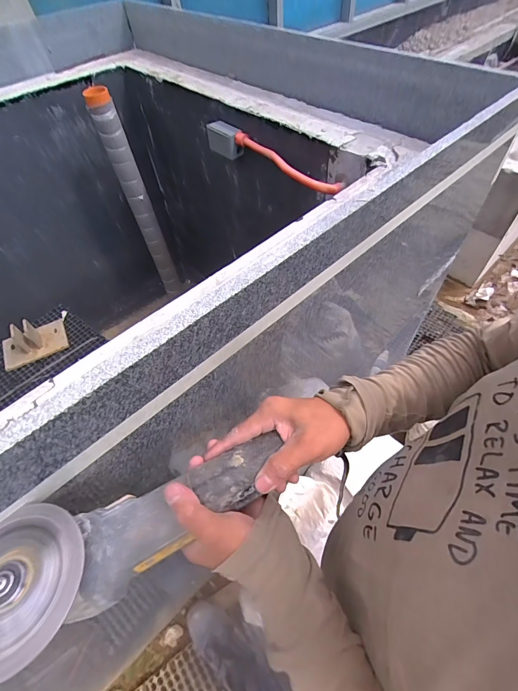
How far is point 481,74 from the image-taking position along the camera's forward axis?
61.4 cm

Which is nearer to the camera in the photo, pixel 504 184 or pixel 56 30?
pixel 56 30

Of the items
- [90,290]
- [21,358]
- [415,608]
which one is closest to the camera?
[415,608]

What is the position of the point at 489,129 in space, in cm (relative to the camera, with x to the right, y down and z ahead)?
(38.5, -35.9, 54.0)

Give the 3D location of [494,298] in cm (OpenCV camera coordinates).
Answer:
(143.3, -28.6, 197.8)

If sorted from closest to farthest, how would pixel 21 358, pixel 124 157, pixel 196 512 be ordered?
pixel 196 512 → pixel 124 157 → pixel 21 358

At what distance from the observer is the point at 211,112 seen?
3.272 feet

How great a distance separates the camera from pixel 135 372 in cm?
28.2

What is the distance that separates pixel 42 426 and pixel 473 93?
89.9 centimetres

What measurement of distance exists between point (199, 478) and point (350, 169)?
0.775 metres

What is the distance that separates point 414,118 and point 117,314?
1647 mm

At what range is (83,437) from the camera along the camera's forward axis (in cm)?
28.4

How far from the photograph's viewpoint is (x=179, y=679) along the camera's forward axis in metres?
1.049

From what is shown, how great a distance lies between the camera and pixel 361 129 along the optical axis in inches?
31.85

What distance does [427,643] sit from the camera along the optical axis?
0.571 feet

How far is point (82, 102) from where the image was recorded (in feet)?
3.929

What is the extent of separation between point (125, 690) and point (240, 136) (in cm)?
174.5

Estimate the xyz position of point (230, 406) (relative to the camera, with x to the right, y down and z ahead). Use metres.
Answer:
(-0.038, 0.083, 0.453)

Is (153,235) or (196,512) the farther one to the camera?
(153,235)

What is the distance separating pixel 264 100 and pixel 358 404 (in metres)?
0.981

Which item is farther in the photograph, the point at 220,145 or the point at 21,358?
the point at 21,358

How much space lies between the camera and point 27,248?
141.0cm

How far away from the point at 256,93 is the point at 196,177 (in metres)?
0.436
